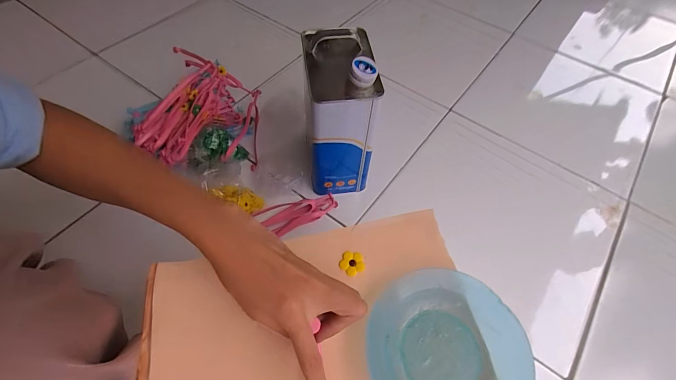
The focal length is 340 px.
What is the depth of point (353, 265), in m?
0.328
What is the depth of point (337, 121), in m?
0.540
